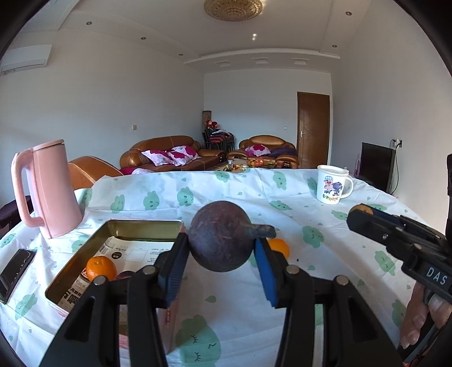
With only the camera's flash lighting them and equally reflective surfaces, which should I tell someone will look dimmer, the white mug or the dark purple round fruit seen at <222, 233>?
the white mug
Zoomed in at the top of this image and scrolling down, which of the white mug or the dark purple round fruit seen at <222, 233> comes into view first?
the white mug
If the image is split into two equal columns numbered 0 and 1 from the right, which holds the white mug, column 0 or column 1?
column 0
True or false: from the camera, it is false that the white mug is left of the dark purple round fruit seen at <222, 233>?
true
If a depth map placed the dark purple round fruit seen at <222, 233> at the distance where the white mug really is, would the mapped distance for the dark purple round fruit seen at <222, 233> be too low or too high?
too high
